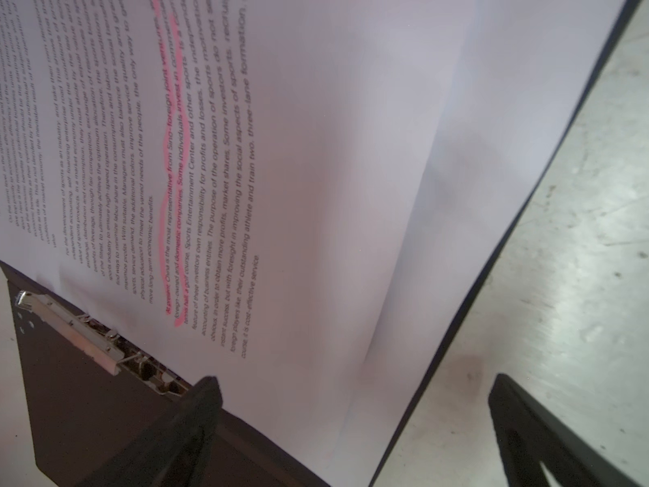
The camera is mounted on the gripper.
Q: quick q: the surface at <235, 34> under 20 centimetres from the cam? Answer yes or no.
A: Yes
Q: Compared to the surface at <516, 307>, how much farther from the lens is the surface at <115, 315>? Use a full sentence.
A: The surface at <115, 315> is farther from the camera than the surface at <516, 307> by 9.7 centimetres.
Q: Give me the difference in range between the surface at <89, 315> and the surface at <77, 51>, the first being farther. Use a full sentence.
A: Seen from the camera, the surface at <89, 315> lies further off than the surface at <77, 51> by about 6.1 centimetres.
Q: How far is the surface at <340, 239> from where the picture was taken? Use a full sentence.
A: From the viewpoint of this photo, the surface at <340, 239> is 10.6 centimetres away.
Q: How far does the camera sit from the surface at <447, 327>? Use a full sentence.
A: The range from the camera to the surface at <447, 327> is 9.9 centimetres.
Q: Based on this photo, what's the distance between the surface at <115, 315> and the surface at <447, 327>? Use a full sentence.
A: The actual distance between the surface at <115, 315> and the surface at <447, 327> is close to 19.6 centimetres.
